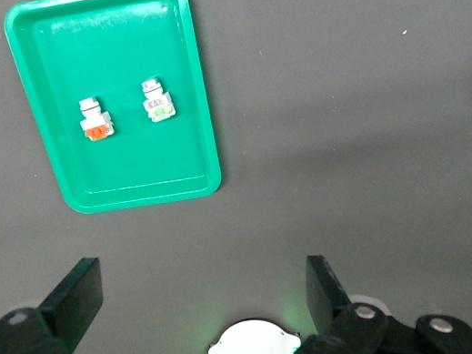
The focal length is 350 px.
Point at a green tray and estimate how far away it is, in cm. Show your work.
Location: (94, 43)
Opposite edges: (34, 114), (202, 82)
Size in the image = √((202 − 34)² + (114 − 82)²) = 171 px
True size ≈ 26.3 cm
Depth = focal length × true size / size in the image = 350 × 26.3 / 171 = 53.8 cm
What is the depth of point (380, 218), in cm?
62.1
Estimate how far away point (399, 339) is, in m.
0.100
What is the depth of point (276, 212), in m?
0.618
